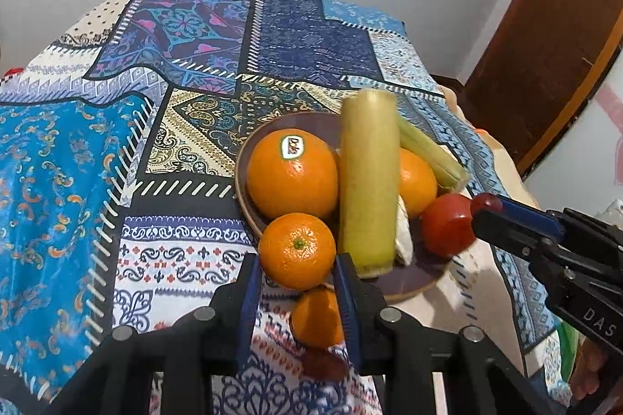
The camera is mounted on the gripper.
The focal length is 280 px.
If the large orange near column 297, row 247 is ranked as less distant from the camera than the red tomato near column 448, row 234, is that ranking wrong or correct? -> correct
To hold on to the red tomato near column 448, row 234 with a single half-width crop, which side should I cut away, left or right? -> left
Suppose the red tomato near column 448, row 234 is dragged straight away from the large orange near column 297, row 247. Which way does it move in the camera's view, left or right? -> right
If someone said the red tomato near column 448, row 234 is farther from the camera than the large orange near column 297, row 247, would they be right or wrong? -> right
